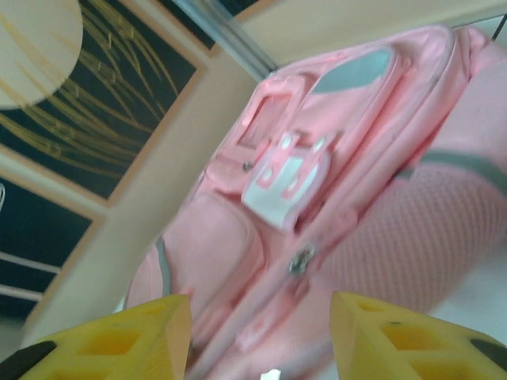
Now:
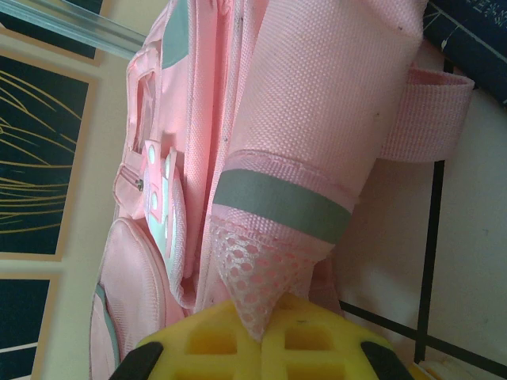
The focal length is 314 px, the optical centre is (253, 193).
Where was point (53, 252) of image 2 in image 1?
[106, 198]
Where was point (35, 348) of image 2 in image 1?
[54, 274]
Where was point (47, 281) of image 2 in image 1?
[90, 220]
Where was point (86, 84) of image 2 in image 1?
[194, 68]
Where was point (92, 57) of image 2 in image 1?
[209, 48]
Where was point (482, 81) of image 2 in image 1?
out of view
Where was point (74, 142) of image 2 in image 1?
[164, 113]
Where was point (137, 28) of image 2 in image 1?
[259, 43]
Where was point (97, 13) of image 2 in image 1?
[232, 15]
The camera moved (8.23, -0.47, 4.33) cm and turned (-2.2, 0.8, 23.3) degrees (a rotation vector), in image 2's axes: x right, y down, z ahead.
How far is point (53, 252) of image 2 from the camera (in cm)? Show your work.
Same point in image 1: (106, 198)
Lens distortion: small
Corrected for the turn = (106, 198) rotated by (2.2, -0.8, -23.3) degrees = (113, 245)
Disparity in x = 113 - 53 = 60 px
Pixels from centre = 113 - 253 = -140 px
Depth = (focal length * move right - pixels from centre * move ahead) / disparity = (314 * 8.23 - (-140) * 4.33) / 60 = (2584.22 - (-606.2)) / 60 = 3190.42 / 60 = 53.2 cm
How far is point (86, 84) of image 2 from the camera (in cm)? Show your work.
Same point in image 1: (194, 68)
Lens distortion: small
Corrected for the turn = (194, 68) rotated by (2.2, -0.8, -23.3) degrees = (141, 89)
Disparity in x = 141 - 86 = 55 px
Pixels from centre = 141 - 253 = -112 px
Depth = (focal length * move right - pixels from centre * move ahead) / disparity = (314 * 8.23 - (-112) * 4.33) / 55 = (2584.22 - (-484.96)) / 55 = 3069.18 / 55 = 55.8 cm
